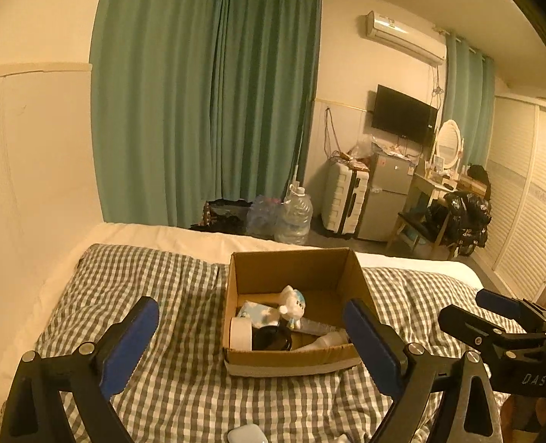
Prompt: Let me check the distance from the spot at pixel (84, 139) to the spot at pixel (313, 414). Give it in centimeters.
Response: about 86.9 cm

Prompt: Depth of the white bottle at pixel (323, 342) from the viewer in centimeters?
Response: about 33.8 cm

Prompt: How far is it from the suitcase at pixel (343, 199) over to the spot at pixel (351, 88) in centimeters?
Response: about 108.1 cm

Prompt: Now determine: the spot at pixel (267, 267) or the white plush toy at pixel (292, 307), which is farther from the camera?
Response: the spot at pixel (267, 267)

